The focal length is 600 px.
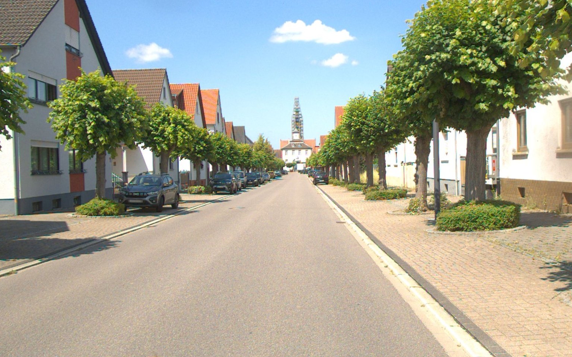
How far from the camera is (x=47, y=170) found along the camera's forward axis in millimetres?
25636

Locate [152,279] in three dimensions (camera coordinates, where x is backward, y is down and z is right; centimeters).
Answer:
(-869, 138, -190)

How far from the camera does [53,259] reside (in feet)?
39.8

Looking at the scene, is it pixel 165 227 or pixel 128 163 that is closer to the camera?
pixel 165 227

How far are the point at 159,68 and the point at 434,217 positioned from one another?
3567 cm

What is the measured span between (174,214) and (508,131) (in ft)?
42.6

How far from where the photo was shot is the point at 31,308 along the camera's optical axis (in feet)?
23.8

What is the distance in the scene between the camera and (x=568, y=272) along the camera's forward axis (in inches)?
318

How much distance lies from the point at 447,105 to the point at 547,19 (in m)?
7.23

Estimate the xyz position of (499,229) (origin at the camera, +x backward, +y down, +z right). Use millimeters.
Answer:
(-12891, 1068, 4668)

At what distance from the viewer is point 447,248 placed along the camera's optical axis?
1111cm

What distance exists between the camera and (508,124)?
2070 centimetres

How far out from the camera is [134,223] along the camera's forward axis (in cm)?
1974

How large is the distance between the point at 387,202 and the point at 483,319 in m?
19.6

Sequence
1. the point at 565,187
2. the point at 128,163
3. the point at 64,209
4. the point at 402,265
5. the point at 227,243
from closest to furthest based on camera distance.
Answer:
the point at 402,265
the point at 227,243
the point at 565,187
the point at 64,209
the point at 128,163

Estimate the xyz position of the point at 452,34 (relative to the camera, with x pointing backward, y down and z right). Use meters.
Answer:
(-12.34, -2.87, 3.49)

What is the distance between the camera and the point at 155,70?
1902 inches

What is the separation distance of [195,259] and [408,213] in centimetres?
1021

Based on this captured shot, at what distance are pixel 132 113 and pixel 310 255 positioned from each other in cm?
1404

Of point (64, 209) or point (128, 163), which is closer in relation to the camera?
point (64, 209)

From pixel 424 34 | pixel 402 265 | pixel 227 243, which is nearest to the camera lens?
pixel 402 265

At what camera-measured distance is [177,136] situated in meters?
32.6
